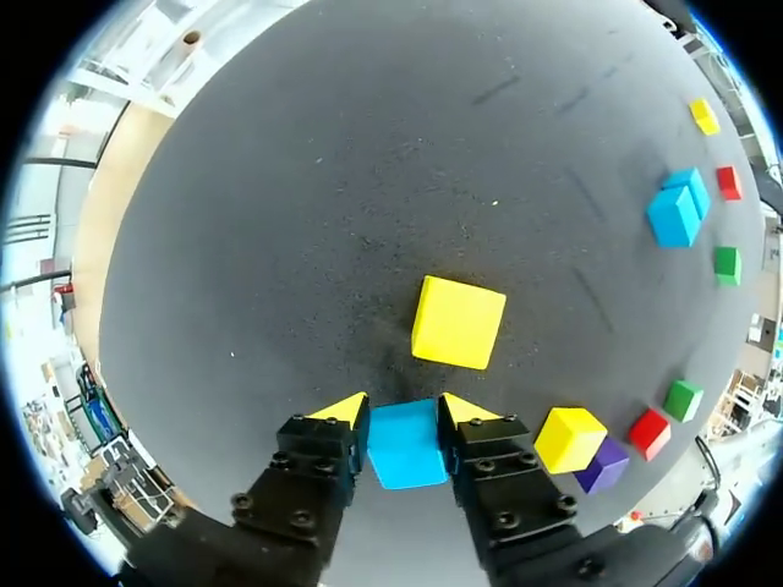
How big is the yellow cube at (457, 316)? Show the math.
Actual size ≈ 2.9 cm
Edge pixels: (447, 362), (465, 286)
Size in pixels = √((465 − 447)² + (362 − 286)²) = 78 px
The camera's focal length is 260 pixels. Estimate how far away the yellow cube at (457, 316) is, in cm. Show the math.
Depth = focal length × actual size ÷ size in pixels = 260 × 2.9 ÷ 78 = 9.7 cm
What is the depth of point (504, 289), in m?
0.118
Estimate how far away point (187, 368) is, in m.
0.135
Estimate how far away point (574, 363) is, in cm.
12.3
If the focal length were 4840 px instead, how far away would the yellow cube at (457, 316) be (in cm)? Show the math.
Depth = focal length × actual size ÷ size in pixels = 4840 × 2.9 ÷ 78 = 179.9 cm
